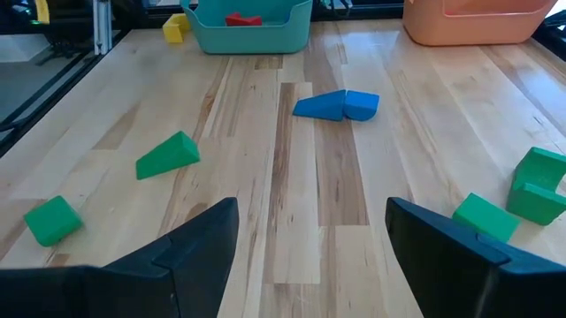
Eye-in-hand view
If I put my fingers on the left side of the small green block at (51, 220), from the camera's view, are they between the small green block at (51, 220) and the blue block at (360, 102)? no
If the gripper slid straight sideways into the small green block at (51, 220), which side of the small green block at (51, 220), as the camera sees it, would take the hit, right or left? right
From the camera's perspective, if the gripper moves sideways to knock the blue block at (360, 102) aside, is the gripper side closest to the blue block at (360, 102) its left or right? right
